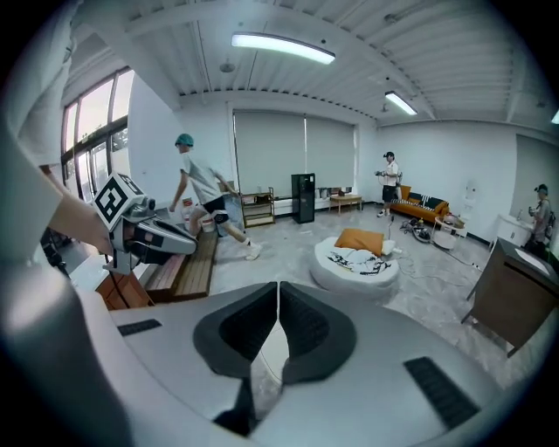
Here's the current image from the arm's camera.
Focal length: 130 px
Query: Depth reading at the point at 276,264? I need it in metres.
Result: Approximately 1.58 m.
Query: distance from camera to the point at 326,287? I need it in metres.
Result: Approximately 1.13 m.
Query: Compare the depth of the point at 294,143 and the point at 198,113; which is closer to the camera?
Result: The point at 198,113.
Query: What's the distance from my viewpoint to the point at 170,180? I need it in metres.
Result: Approximately 2.08 m.
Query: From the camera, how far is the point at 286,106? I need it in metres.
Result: Approximately 2.43 m.
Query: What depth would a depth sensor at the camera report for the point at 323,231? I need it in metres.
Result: Approximately 2.36 m.
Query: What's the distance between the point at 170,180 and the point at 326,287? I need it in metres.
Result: Approximately 3.12 m.
